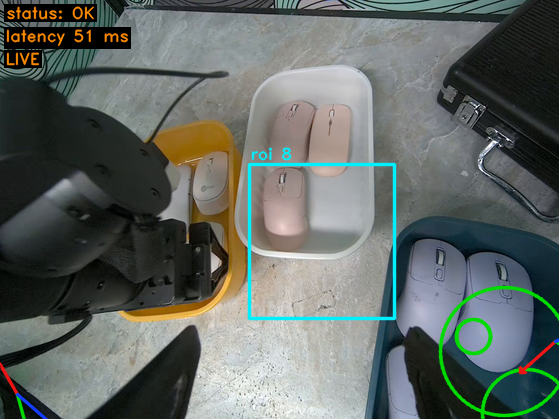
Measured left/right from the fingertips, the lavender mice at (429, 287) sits 14 cm to the right.
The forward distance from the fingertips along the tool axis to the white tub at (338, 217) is 22 cm.
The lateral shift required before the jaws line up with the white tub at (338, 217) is 6 cm to the right.
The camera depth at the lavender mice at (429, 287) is 25 cm.
